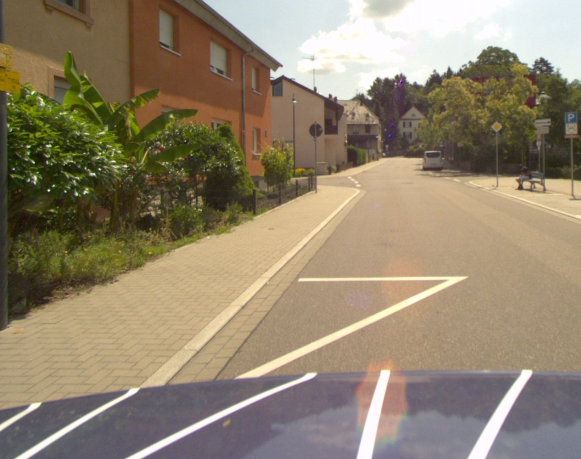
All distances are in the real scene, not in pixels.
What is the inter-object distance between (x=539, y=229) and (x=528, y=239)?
1.34m

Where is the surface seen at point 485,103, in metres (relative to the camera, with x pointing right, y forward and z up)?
(18.63, 36.00, 11.88)

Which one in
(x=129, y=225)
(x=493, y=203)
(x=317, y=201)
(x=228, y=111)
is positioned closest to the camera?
(x=129, y=225)

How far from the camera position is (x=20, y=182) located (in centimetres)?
470

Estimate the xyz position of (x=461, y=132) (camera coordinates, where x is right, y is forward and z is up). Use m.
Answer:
(15.28, 34.39, 8.52)

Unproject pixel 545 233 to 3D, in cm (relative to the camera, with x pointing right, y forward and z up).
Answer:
(558, 833, -17)

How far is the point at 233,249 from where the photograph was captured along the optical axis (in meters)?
8.18

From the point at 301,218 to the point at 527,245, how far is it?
6.12 meters

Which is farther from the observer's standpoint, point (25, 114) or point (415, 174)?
point (415, 174)

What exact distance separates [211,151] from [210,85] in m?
6.89

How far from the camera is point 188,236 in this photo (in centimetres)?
875

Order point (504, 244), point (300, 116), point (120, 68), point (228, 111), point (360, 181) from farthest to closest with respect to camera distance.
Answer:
1. point (300, 116)
2. point (360, 181)
3. point (228, 111)
4. point (120, 68)
5. point (504, 244)

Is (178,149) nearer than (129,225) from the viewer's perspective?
No

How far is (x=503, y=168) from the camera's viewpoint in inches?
1375

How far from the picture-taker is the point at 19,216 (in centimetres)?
553

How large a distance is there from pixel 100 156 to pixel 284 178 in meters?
11.8

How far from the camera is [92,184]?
212 inches

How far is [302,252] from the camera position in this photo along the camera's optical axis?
25.4 feet

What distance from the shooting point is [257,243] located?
8530mm

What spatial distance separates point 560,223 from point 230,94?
13139mm

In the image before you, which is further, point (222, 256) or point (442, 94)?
point (442, 94)

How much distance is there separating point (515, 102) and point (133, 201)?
36.9 metres

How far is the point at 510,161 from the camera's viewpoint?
1366 inches
